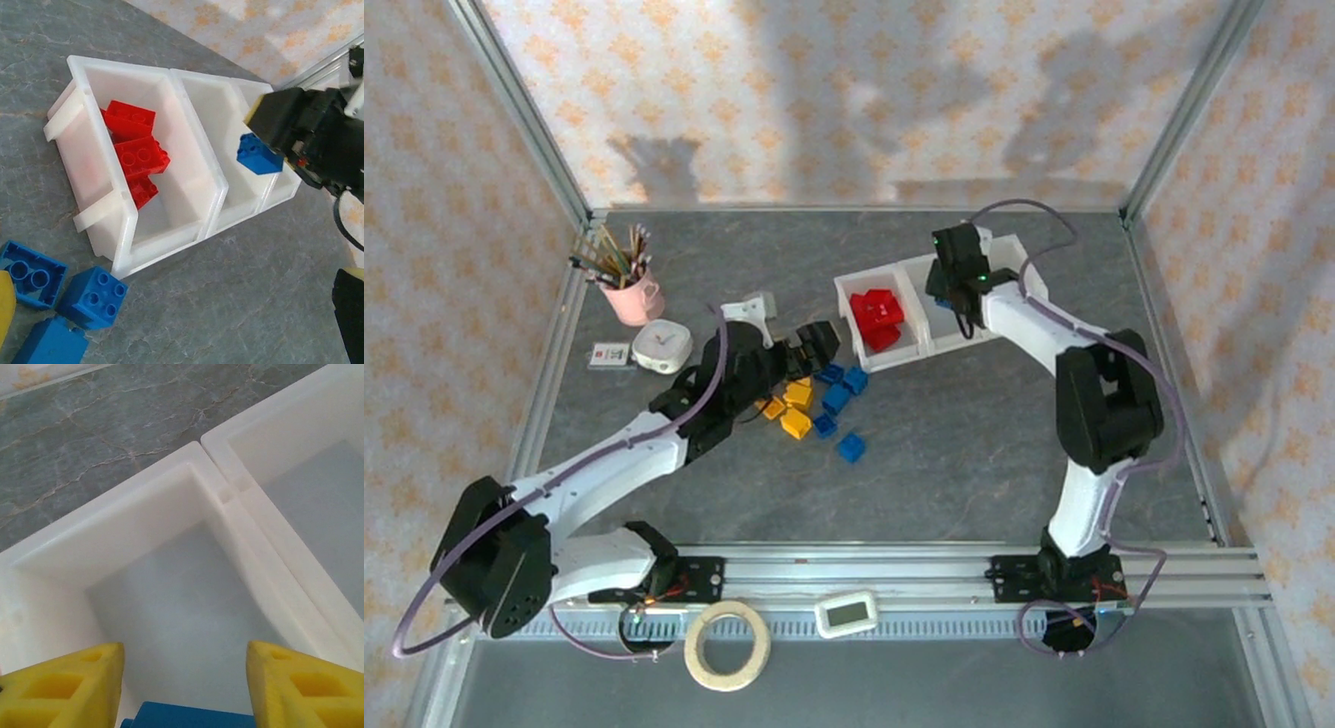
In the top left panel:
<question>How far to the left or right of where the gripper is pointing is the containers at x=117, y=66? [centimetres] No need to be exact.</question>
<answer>Left: 5 centimetres.</answer>
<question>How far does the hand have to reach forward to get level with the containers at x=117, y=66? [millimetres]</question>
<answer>235 millimetres.</answer>
